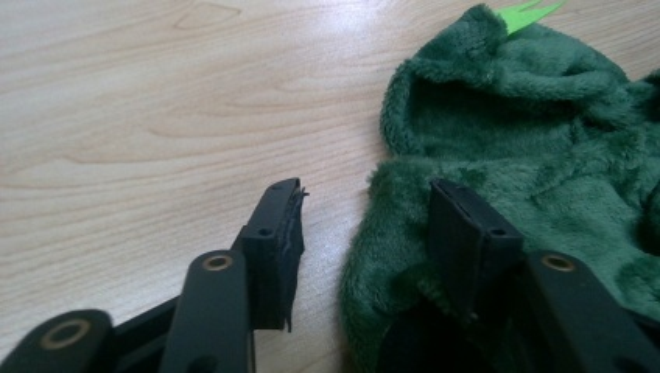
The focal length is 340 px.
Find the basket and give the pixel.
Not in this picture.
Estimate depth: the spot at (610, 168). [millimeters] Number only.
120
Please compute the straight-line distance between the garment near (530, 132) and the spot at (533, 294). [millimeters] Number only.
99
how far away is the spot at (606, 48) from the camera in this shot
[millimeters] Number only.
175
